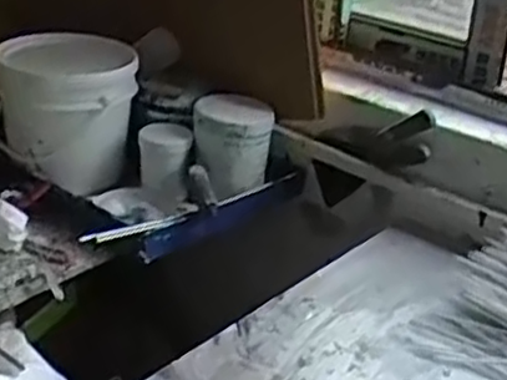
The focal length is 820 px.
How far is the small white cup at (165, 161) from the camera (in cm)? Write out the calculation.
Edges: (173, 123), (164, 210)
Physical size ≈ 12.3 cm
Size in pixels = √((173 - 164)² + (210 - 123)²) = 87 px
Distance = focal length · physical size / size in pixels = 820 · 12.3 / 87 = 115.9 cm
